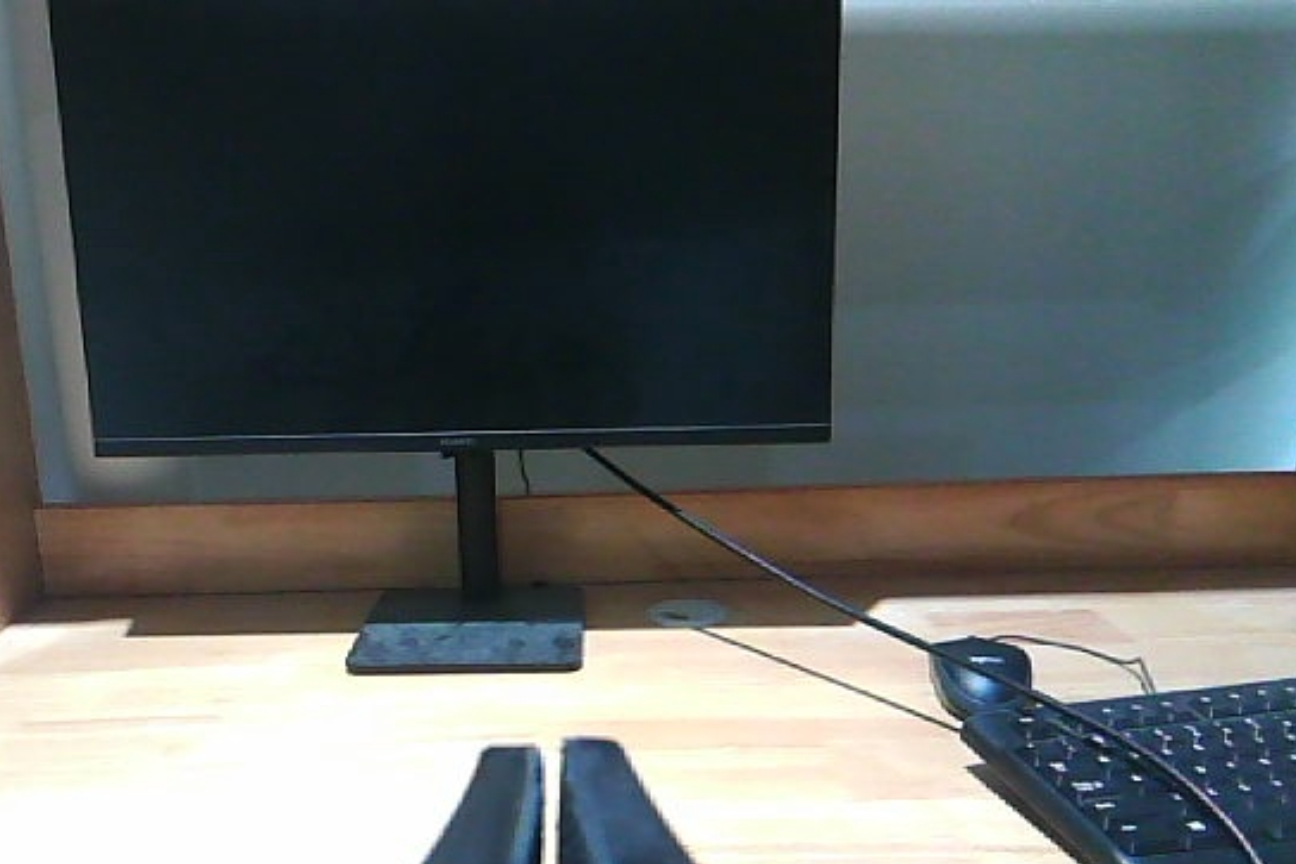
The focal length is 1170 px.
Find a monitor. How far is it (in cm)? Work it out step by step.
Location: (444, 227)
Edge pixels: (82, 336), (830, 336)
Apparent size = 830 − 82 = 748 px
Real size ≈ 54.8 cm
Distance from the camera = focal length × real size ÷ apparent size = 1170 × 54.8 ÷ 748 = 85.7 cm
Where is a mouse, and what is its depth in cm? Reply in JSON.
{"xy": [977, 684], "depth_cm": 77.9}
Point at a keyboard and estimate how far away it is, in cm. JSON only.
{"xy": [1166, 774], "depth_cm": 62.5}
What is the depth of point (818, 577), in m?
1.058
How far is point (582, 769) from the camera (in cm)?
10.9
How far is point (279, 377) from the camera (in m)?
0.869
